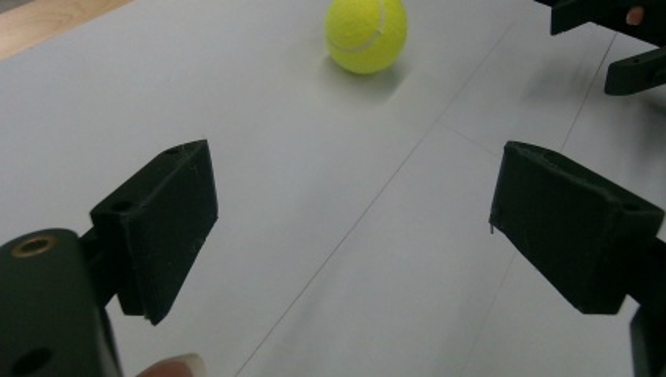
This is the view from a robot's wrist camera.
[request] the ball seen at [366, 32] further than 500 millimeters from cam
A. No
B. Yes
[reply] A. No
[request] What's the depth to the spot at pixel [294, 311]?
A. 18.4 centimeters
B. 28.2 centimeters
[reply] A. 18.4 centimeters
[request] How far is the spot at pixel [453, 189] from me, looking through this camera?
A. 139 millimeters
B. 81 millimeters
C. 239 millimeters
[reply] C. 239 millimeters
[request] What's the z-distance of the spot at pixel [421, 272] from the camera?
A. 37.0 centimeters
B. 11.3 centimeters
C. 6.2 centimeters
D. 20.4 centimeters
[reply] D. 20.4 centimeters
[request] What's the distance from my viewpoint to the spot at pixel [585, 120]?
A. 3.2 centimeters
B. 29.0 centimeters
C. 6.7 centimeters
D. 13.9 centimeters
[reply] B. 29.0 centimeters
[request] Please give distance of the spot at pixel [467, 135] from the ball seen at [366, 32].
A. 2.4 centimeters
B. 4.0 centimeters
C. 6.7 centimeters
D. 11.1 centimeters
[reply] D. 11.1 centimeters
